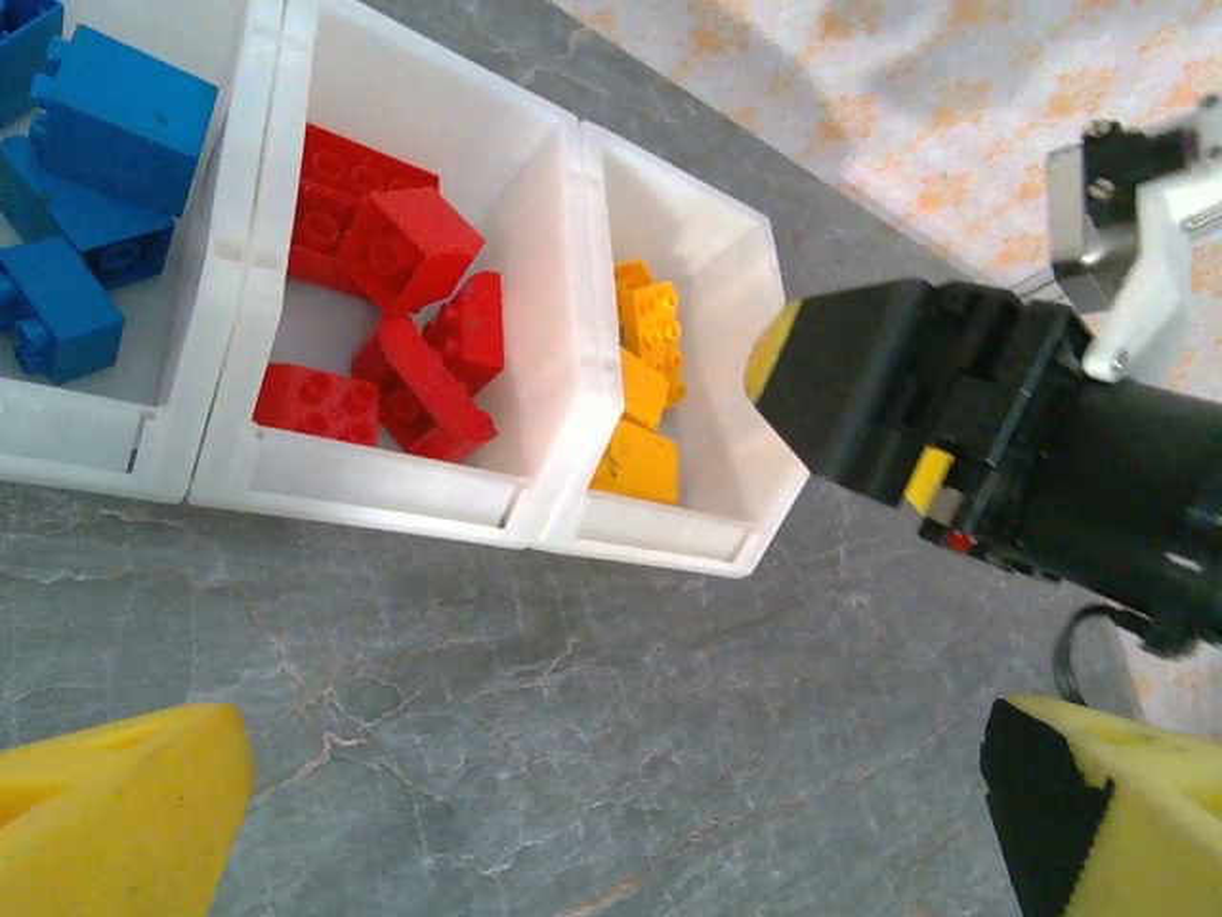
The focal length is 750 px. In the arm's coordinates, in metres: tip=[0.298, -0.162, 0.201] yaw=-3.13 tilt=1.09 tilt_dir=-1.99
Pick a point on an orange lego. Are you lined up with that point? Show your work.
Orange lego: at (638, 467)
Going straight down, the gripper lands at: (232, 805)
Gap right in the picture ≈ 0.130 m
Gap up in the picture ≈ 0.140 m
Picture right, in the arm's axes = (cos(yaw), sin(yaw)) = (cos(-3.13), sin(-3.13)) = (-1.000, -0.012)
Picture up, in the arm's axes = (-sin(yaw), cos(yaw)) = (0.012, -1.000)
Move = gap right · picture right + gap up · picture up = 0.130 · (-1.000, -0.012) + 0.140 · (0.012, -1.000) = (-0.128, -0.142) m
Target = tip + move = (0.298, -0.162) + (-0.128, -0.142) = (0.170, -0.304) m
Distance to move = √((-0.128)² + (-0.142)²) = 0.191 m
Lined up (within 0.02 m)? 0.191 ≥ 0.02, so no
